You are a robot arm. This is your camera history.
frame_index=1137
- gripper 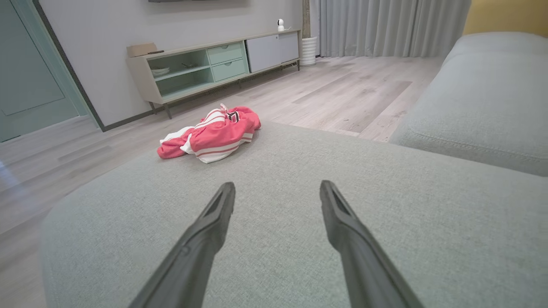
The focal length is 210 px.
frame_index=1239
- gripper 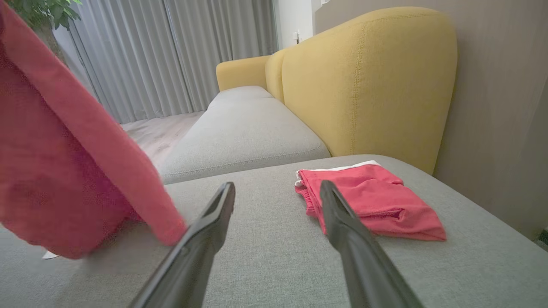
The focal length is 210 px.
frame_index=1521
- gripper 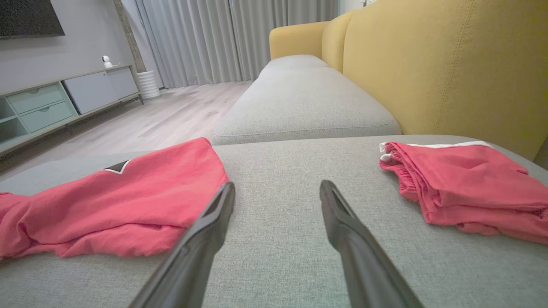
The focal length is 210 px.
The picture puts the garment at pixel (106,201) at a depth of 241 millimetres.
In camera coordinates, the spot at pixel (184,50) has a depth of 3415 millimetres.
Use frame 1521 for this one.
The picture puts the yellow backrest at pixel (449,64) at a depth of 433 millimetres.
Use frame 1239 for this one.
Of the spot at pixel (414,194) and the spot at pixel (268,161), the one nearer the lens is the spot at pixel (414,194).
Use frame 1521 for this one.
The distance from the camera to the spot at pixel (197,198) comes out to 240 millimetres.
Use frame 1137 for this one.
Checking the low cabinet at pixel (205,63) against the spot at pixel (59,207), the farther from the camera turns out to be the low cabinet at pixel (205,63).
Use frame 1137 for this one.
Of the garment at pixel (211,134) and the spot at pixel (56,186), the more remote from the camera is the spot at pixel (56,186).
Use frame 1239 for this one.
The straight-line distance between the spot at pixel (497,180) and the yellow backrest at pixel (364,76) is 415 millimetres.
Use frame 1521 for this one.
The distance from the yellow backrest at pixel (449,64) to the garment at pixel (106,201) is 655 millimetres.
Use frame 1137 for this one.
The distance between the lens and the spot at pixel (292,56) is 2734 millimetres.
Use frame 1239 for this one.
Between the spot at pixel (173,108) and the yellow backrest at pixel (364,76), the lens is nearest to the yellow backrest at pixel (364,76).
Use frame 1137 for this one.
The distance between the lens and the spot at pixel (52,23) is 1323 millimetres.
